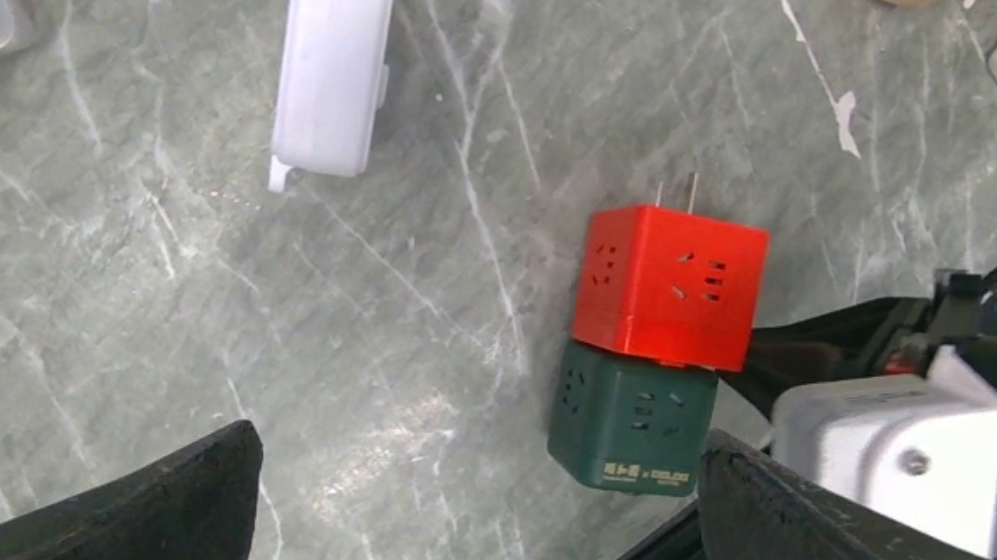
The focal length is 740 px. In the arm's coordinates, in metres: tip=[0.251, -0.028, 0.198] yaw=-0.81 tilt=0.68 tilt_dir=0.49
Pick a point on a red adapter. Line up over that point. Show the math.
Red adapter: at (673, 263)
Spot straight below the gripper: (406, 295)
Gap right in the picture ≈ 0.101 m
Gap up in the picture ≈ 0.020 m
Picture right, in the arm's axes = (cos(yaw), sin(yaw)) = (cos(-0.81), sin(-0.81)) = (0.689, -0.724)
Picture up, in the arm's axes = (-sin(yaw), cos(yaw)) = (0.724, 0.689)
Move = gap right × picture right + gap up × picture up = 0.101 × (0.689, -0.724) + 0.020 × (0.724, 0.689) = (0.084, -0.059) m
New position = tip + move = (0.251, -0.028) + (0.084, -0.059) = (0.335, -0.087) m
Length of the move = √(0.084² + (-0.059)²) = 0.103 m
Already lined up (within 0.02 m)? 0.103 ≥ 0.02, so no
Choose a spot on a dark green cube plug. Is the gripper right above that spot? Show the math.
Dark green cube plug: at (634, 404)
Spot straight below the gripper: (406, 295)
Gap right in the picture ≈ 0.089 m
Gap up in the picture ≈ -0.039 m
Picture right, in the arm's axes = (cos(yaw), sin(yaw)) = (cos(-0.81), sin(-0.81)) = (0.689, -0.724)
Picture up, in the arm's axes = (-sin(yaw), cos(yaw)) = (0.724, 0.689)
Move = gap right × picture right + gap up × picture up = 0.089 × (0.689, -0.724) + (-0.039) × (0.724, 0.689) = (0.033, -0.091) m
New position = tip + move = (0.251, -0.028) + (0.033, -0.091) = (0.284, -0.119) m
Length of the move = √(0.033² + (-0.091)²) = 0.097 m
Lined up (within 0.02 m)? 0.097 ≥ 0.02, so no
